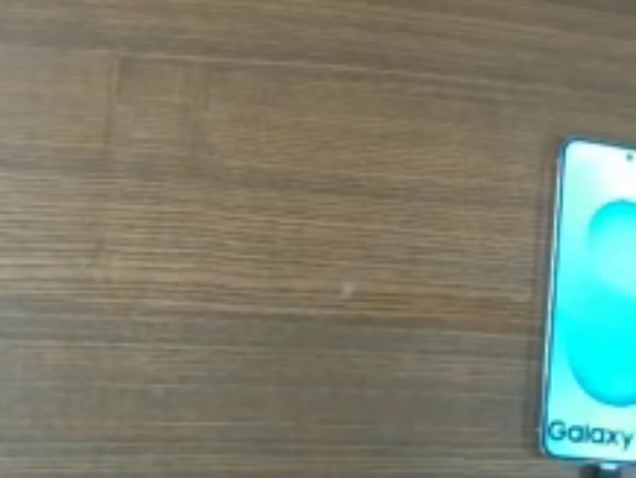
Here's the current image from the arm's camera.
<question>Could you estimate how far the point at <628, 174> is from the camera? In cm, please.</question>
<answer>It's roughly 43.7 centimeters from the lens.</answer>
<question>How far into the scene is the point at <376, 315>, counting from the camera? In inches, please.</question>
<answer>The depth is 16.3 inches.</answer>
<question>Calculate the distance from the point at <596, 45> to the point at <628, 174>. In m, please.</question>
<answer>They're about 0.066 meters apart.</answer>
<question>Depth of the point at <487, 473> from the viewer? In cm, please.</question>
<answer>I'd say 41.6 centimeters.</answer>
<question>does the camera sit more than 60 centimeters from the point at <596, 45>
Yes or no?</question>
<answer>no</answer>
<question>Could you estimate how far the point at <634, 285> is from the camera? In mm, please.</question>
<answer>432 millimeters, roughly.</answer>
